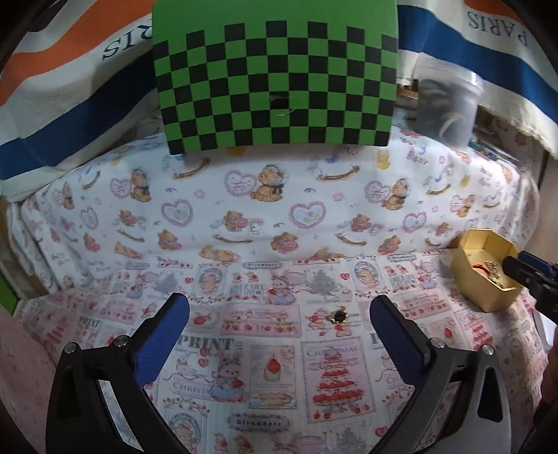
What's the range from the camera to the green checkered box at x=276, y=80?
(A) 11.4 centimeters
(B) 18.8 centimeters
A
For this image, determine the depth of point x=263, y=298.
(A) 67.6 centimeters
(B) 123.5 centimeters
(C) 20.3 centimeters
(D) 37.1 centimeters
C
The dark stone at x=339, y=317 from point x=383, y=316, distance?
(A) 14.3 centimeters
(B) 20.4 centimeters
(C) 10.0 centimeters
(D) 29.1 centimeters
C
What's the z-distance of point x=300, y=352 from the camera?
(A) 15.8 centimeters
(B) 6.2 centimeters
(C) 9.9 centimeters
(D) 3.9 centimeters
A
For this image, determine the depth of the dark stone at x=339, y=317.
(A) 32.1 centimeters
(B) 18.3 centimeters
B
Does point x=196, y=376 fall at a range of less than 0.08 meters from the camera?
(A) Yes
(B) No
B
